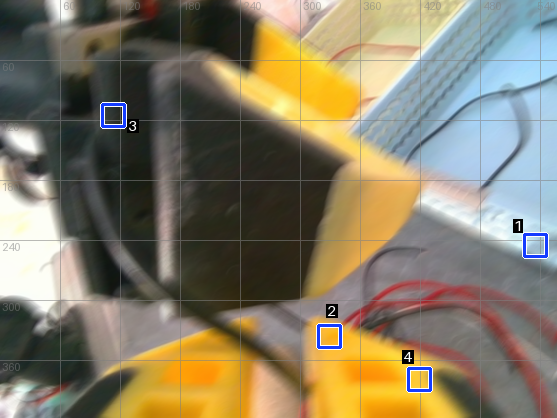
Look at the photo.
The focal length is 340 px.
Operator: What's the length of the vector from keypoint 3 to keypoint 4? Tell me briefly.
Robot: Straight line: 7.4 cm.
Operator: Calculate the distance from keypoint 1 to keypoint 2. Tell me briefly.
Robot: They're about 23.2 cm apart.
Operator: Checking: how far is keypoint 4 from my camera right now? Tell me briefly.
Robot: 6.1 cm.
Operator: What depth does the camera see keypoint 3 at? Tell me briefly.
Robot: I'd estimate 6.3 cm.
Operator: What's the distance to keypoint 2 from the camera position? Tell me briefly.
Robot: 7.8 cm from the camera.
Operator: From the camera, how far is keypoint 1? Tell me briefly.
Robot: About 23.8 cm.
